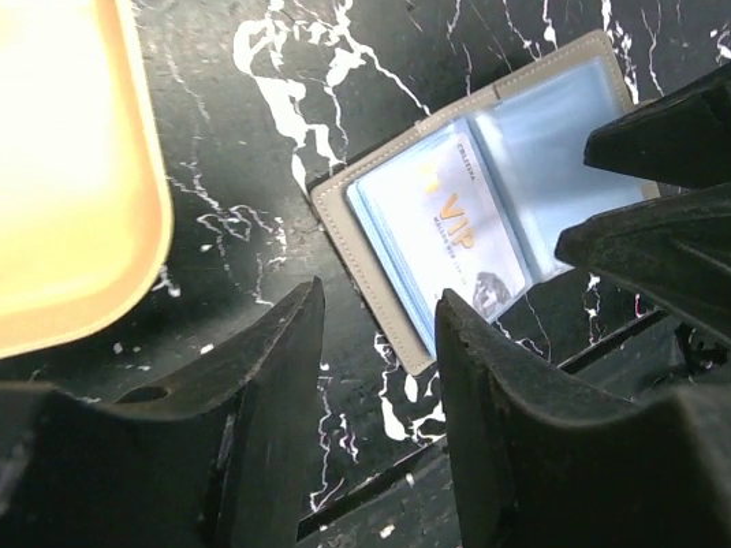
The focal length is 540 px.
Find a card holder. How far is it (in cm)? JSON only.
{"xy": [522, 129], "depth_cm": 24.5}
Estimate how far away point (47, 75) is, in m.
0.181
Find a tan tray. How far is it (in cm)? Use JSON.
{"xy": [63, 222], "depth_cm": 18.8}
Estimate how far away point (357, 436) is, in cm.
25.5
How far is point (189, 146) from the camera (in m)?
0.205
